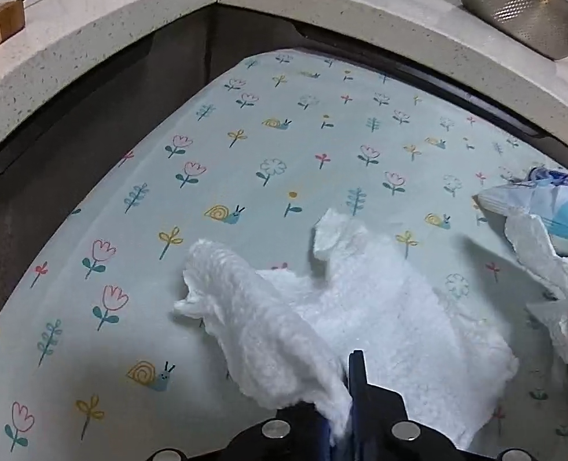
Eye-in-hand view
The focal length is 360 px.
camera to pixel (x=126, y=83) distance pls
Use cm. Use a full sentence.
The depth of pixel (x=126, y=83) is 28.7 cm.

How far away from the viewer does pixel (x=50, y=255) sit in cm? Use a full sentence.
The distance from the camera to pixel (x=50, y=255) is 16.9 cm.

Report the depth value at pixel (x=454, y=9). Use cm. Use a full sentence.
The camera is separated from pixel (x=454, y=9) by 39.9 cm.

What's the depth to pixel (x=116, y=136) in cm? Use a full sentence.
The estimated depth of pixel (x=116, y=136) from the camera is 31.0 cm.

